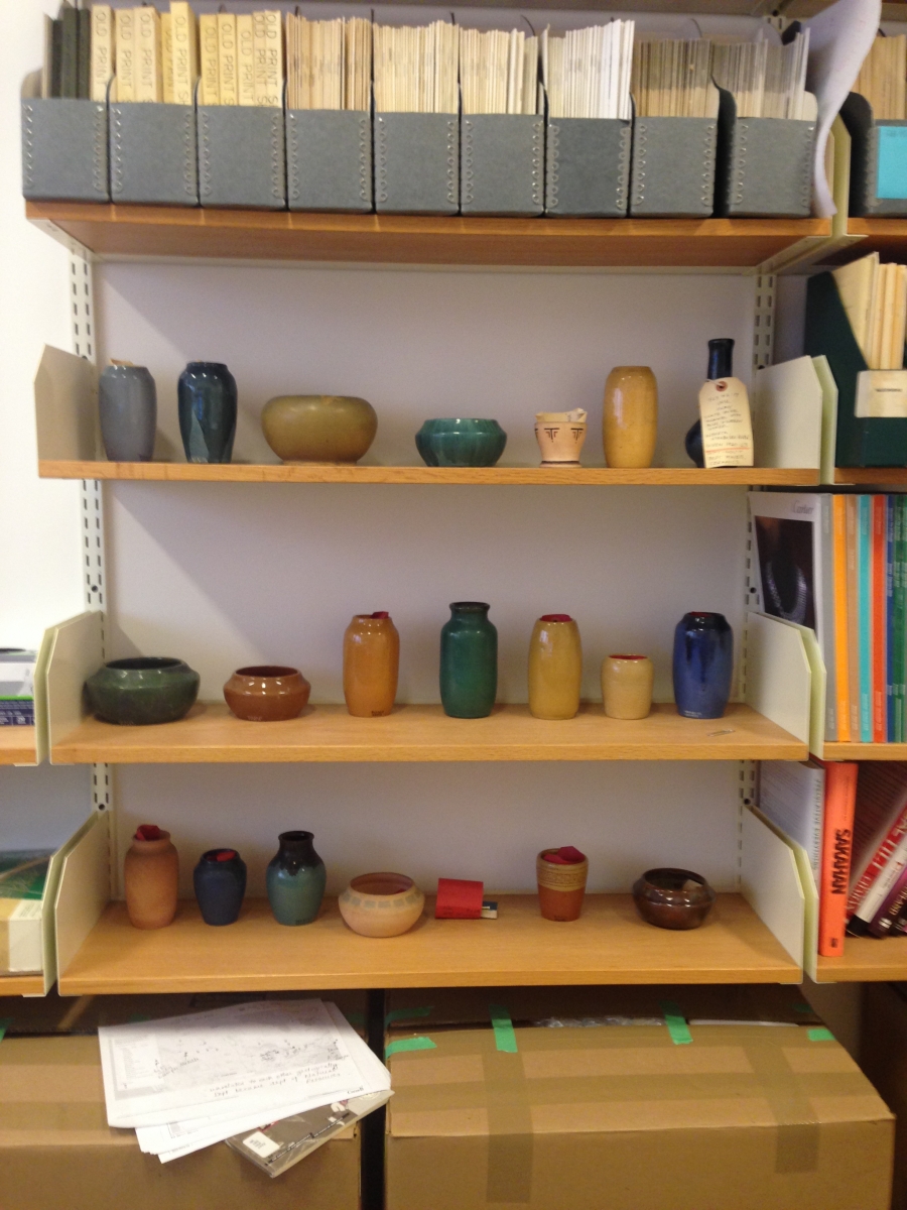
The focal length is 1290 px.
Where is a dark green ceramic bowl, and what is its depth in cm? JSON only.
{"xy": [143, 690], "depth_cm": 154.6}
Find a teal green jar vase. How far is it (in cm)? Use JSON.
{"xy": [468, 660], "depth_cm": 159.7}
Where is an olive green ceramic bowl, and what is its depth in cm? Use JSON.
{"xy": [318, 428], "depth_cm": 151.9}
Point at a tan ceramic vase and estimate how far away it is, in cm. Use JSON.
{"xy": [630, 416], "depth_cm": 155.7}
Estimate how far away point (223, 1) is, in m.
1.592
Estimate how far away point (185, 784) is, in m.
1.705
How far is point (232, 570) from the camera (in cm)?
167.9
